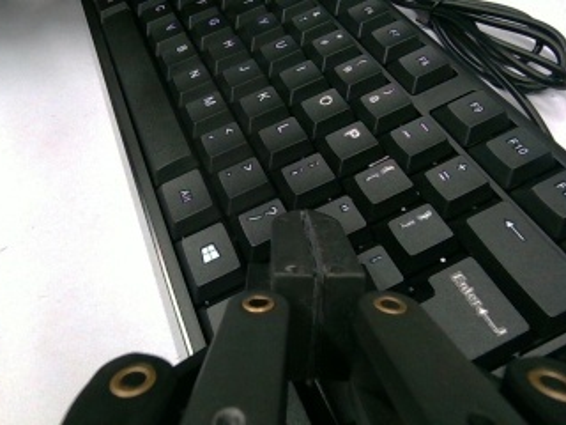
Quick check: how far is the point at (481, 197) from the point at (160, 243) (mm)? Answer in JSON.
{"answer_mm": 100}
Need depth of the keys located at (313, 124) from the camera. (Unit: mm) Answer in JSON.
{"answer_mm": 136}
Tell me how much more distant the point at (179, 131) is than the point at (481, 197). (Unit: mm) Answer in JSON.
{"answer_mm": 27}
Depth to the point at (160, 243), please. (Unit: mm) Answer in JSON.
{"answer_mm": 124}
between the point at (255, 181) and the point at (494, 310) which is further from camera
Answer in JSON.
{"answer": "point at (255, 181)"}
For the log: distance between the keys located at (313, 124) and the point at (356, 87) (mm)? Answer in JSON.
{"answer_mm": 23}
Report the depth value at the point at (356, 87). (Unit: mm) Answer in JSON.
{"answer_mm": 143}
